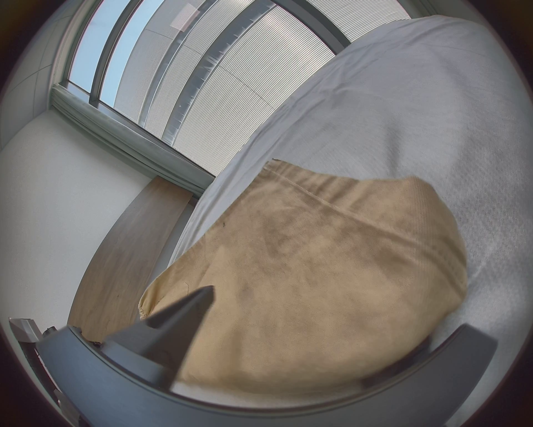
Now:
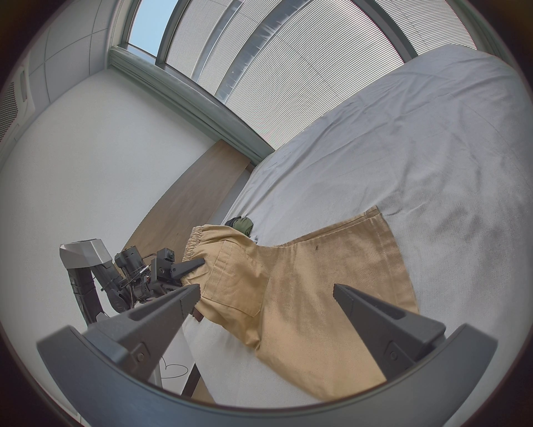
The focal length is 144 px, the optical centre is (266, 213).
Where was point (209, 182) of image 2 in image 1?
[145, 227]
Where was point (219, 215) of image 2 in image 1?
[163, 265]
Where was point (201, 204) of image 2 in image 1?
[139, 256]
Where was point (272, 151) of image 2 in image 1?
[213, 179]
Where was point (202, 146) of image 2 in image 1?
[137, 187]
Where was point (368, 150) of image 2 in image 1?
[301, 141]
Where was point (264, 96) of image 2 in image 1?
[194, 120]
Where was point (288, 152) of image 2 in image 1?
[222, 177]
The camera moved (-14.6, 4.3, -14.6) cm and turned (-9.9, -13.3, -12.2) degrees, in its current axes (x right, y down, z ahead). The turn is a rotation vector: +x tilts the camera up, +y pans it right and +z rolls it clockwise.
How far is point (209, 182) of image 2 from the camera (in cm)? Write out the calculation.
Same point in image 1: (145, 227)
Lens distortion: too large to triangulate
Depth ≈ 113.7 cm
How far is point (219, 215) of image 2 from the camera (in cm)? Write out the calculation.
Same point in image 1: (163, 265)
Lens distortion: too large to triangulate
Depth ≈ 111.0 cm
